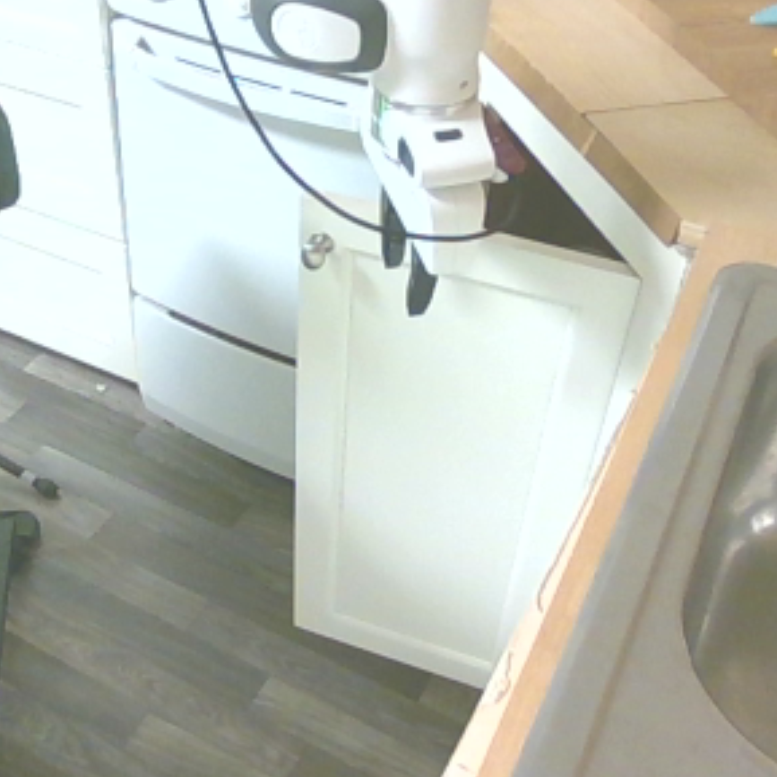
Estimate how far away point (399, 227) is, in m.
0.973
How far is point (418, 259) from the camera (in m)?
0.890
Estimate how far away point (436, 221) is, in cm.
80.5
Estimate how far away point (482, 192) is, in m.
0.808
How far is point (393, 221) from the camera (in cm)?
96.7
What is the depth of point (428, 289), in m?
0.918
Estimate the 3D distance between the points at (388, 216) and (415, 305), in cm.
8.8
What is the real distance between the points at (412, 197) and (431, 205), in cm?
5.9
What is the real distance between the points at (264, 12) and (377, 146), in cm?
19.4
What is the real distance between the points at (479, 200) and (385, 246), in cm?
18.9
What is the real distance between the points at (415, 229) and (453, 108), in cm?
10.8
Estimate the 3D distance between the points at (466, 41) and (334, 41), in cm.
9.6
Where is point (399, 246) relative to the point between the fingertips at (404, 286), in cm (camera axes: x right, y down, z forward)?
-0.4, -3.8, 1.2
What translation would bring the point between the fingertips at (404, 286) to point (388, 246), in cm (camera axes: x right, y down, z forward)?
-1.4, -3.8, 0.9
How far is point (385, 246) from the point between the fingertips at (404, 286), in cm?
4.2
